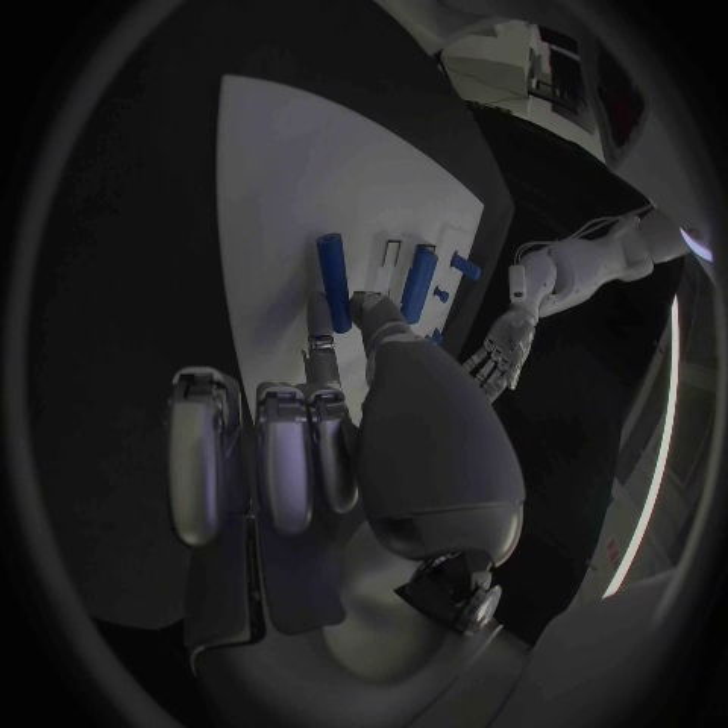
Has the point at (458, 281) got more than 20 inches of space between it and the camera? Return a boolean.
false
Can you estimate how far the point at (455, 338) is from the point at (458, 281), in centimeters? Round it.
Approximately 24 centimeters.
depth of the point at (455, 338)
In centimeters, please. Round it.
55 centimeters from the camera.
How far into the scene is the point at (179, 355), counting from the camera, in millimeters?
About 92 millimeters.
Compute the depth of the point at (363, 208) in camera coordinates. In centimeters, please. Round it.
Somewhere near 13 centimeters.
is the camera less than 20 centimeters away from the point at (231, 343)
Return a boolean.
true
